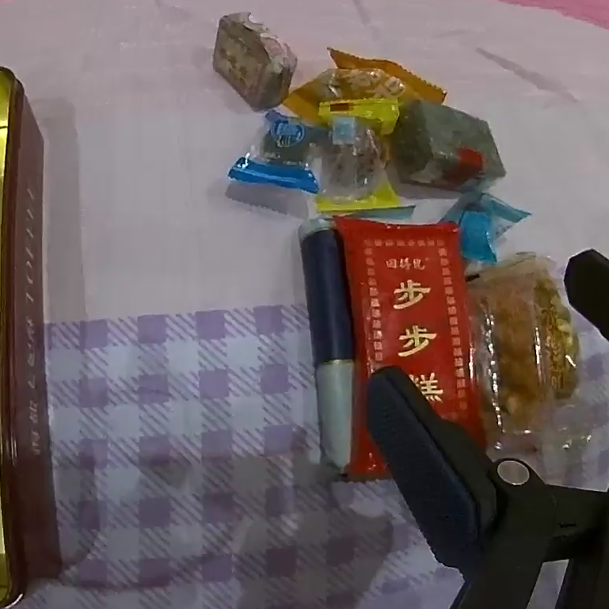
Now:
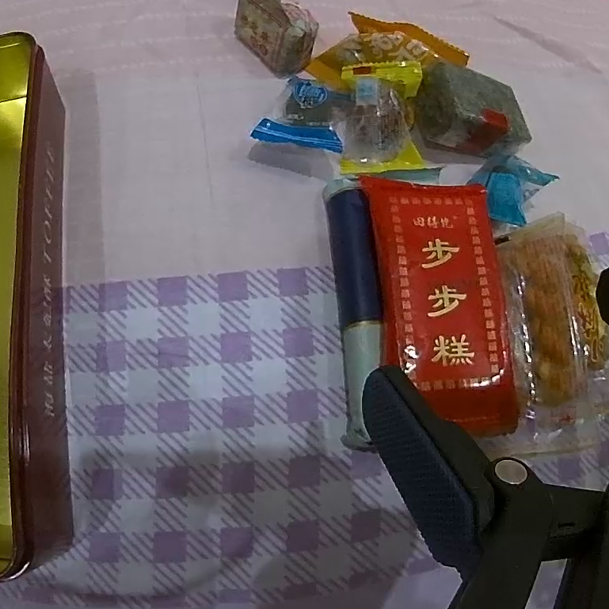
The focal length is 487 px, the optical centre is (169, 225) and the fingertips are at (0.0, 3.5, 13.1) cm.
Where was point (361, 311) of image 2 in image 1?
[334, 349]
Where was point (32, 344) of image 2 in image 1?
[17, 380]
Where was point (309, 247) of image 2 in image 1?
[284, 286]
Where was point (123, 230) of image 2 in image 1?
[104, 268]
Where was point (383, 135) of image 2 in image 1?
[359, 174]
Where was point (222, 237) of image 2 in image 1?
[201, 275]
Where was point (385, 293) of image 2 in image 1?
[357, 333]
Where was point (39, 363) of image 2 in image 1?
[24, 401]
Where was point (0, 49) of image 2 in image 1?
out of view
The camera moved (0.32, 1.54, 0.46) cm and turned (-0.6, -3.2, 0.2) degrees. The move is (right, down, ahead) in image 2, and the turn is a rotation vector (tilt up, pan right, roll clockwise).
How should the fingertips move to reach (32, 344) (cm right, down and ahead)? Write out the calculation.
Same point in image 1: (17, 380)
Lens distortion: too large to triangulate
Depth by eye ~ 16.0 cm
Right of the camera ~ -4.8 cm
Down from the camera ~ 4.1 cm
From the fingertips = (right, down, depth) - fingertips = (-4.8, 4.1, 16.0) - (0.0, 3.5, 13.1) = (-4.8, 0.6, 2.9) cm
Between the fingers? no
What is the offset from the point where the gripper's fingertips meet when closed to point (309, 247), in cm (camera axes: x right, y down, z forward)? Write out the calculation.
Same point in image 1: (284, 286)
Lens distortion: small
Corrected for the turn = (284, 286) rotated by (0.6, 3.2, -0.2) degrees = (313, 281)
Shift in y = 281 - 247 = 34 px
Pixels from centre = 281 - 225 = 56 px
Depth = (focal length * move down - pixels from centre * move ahead) / shift = (487 * 1.54 - 56 * 0.46) / 34 = (749.98 - 25.76) / 34 = 724.22 / 34 = 21.3 cm
Right of the camera ~ 6.3 cm
Down from the camera ~ 1.0 cm
From the fingertips = (right, down, depth) - fingertips = (6.3, 1.0, 21.3) - (0.0, 3.5, 13.1) = (6.3, -2.5, 8.2) cm
Between the fingers? no
